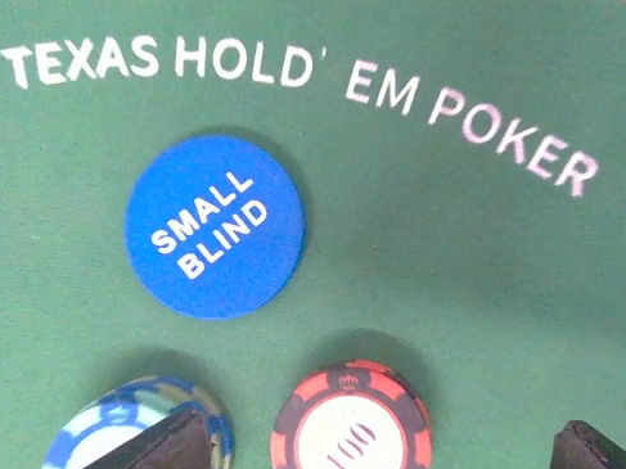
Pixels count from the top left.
In tool coordinates, the vertical delta from the gripper's pointing axis to the blue disc located at (215, 221) is 1.0 inches up.
The approach depth from the fingertips to the chip located at (351, 432) is about 0.9 inches.
In the photo, the blue disc located at (215, 221) is found to the left of the gripper.
Depth-wise, along the approach, the blue disc located at (215, 221) lies in front of the fingers by 2.0 inches.
The sideways correction needed to align the end effector with the chip located at (351, 432) is 0.3 inches left.
